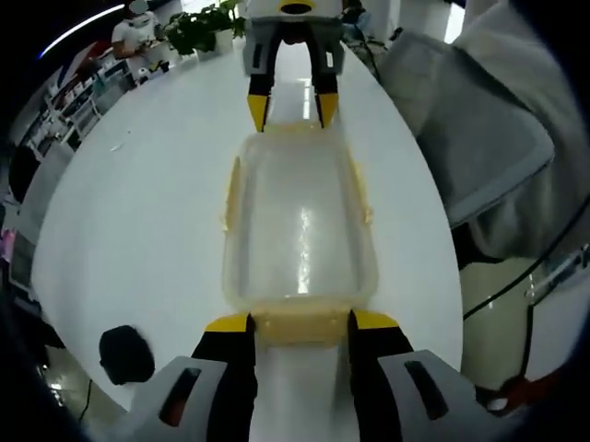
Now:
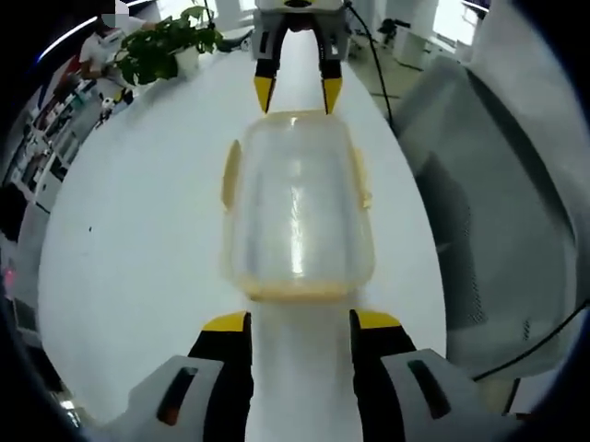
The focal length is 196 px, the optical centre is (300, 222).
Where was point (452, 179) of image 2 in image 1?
[416, 95]
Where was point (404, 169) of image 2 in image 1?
[380, 91]
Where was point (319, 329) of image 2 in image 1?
[316, 142]
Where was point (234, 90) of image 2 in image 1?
hidden
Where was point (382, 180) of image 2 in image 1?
[363, 92]
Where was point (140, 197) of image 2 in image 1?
[186, 104]
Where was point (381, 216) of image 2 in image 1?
[361, 104]
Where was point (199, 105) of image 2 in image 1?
[235, 64]
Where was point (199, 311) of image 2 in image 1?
[224, 140]
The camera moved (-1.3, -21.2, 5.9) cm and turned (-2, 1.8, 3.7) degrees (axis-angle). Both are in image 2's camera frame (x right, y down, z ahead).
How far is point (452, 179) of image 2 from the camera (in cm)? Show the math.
Match in image 1: (416, 95)
Lens distortion: too large to triangulate
Estimated depth ≈ 21.2 cm
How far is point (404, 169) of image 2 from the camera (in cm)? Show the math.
Match in image 1: (380, 91)
Lens distortion: too large to triangulate
Estimated depth ≈ 24.6 cm
